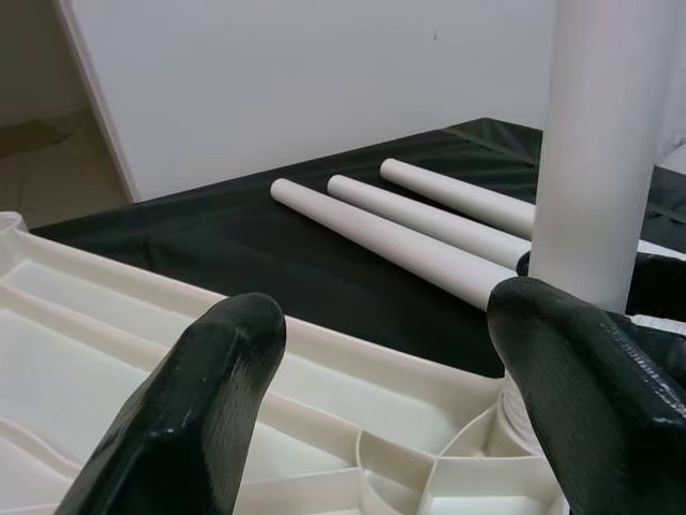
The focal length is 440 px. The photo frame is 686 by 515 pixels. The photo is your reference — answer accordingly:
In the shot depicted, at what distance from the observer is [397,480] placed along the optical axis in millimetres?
213

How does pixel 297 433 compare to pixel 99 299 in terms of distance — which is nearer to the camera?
pixel 297 433

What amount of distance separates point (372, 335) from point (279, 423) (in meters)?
0.100

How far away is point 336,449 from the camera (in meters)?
0.227

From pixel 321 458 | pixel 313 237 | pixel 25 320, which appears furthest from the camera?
pixel 313 237

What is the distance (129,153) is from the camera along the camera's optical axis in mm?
572

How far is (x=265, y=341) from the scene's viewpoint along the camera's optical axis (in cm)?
8.4

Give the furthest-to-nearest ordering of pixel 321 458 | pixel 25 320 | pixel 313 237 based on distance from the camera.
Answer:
pixel 313 237
pixel 25 320
pixel 321 458

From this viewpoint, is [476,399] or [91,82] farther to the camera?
[91,82]

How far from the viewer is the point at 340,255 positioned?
41.0 centimetres

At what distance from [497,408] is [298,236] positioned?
0.900ft

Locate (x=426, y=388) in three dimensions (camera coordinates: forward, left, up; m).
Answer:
(0.252, -0.046, -0.076)

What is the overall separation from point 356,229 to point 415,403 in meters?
0.186

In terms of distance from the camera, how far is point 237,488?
3.02 inches

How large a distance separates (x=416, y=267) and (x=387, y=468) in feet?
0.549

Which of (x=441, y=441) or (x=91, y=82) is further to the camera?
(x=91, y=82)

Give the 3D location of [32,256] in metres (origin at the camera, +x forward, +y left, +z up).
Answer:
(0.399, 0.289, 0.001)

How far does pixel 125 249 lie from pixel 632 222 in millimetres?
425

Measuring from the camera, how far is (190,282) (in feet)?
1.225

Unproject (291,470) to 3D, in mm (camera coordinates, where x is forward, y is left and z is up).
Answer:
(221, 28, -108)

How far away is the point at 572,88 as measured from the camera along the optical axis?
0.146 m

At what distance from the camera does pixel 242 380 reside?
0.237 ft
